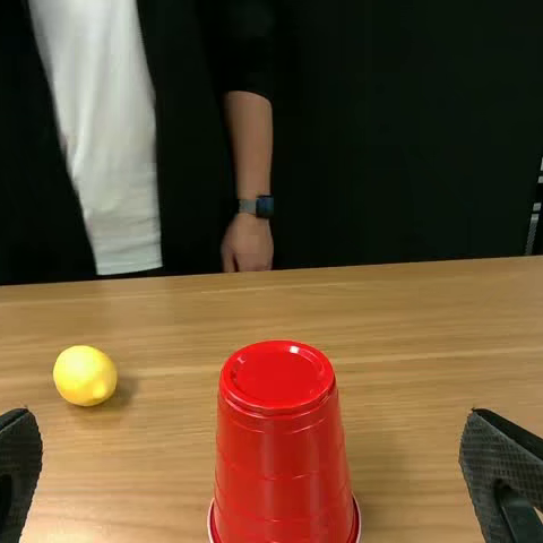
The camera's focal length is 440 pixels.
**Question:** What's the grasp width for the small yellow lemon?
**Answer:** ~55 millimeters

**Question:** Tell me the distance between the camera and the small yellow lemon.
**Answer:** ~378 millimeters

